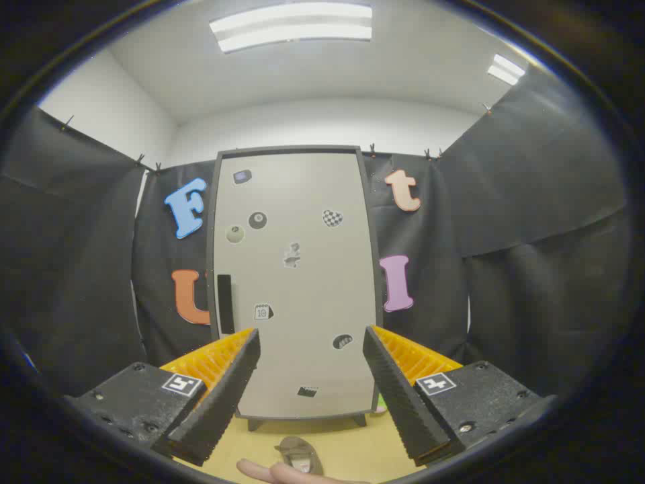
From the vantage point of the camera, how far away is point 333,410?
16.01 inches

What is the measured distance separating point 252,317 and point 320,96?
2.450 metres

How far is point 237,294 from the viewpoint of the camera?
17.00 inches

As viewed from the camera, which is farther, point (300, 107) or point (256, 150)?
point (300, 107)

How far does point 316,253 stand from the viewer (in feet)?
1.519

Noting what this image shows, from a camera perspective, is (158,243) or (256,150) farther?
(158,243)

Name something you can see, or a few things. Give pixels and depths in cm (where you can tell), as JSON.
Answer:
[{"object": "brownish shoe", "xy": [298, 454]}, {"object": "yellow floor", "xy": [340, 440]}, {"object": "shoe cabinet", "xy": [293, 282], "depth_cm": 44.7}, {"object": "dark vertical handle", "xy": [225, 304], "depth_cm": 42.4}]

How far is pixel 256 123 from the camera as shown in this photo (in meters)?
1.814

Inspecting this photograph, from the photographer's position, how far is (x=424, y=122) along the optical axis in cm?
181.6

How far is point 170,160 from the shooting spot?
68.90 inches

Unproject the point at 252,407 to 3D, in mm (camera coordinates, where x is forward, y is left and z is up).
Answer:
(394, 175, -498)

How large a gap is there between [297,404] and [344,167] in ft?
2.293

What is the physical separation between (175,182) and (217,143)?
0.957 m

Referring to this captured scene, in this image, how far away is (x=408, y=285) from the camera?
40.29 inches

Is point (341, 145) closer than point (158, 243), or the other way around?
point (341, 145)

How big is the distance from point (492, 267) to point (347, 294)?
0.845m

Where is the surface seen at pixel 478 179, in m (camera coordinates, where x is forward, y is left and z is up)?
(0.864, -0.794, 0.370)

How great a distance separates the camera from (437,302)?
0.997 meters
